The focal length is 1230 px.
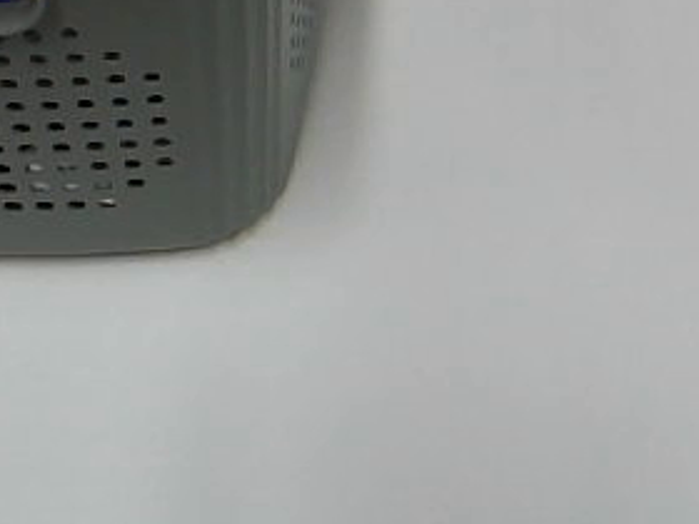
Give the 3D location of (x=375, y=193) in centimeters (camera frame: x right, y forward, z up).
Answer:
(1.0, 46.1, 2.6)

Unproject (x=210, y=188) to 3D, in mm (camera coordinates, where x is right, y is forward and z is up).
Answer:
(-47, 412, 25)

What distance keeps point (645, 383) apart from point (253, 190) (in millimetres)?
147

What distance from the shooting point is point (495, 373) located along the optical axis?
41.9 centimetres

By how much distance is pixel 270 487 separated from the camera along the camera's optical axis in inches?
15.49

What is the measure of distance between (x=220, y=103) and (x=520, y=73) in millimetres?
163

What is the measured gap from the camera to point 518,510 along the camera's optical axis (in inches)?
15.41

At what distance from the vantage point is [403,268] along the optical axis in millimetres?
442

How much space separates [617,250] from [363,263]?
0.302 feet

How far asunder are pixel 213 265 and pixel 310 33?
9.9cm

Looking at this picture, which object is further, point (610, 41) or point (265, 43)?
point (610, 41)

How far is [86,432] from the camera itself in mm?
403

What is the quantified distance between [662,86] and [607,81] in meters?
0.022

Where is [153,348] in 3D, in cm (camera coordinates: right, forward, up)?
(-6.7, 42.2, -2.9)

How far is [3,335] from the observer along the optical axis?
423 mm

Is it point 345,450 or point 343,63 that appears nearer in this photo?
point 345,450

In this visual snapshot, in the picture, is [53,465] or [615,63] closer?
[53,465]

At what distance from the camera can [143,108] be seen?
371 millimetres

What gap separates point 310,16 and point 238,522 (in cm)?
18.9

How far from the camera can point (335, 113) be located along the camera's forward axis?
48.3 centimetres

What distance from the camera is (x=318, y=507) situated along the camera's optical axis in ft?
1.280
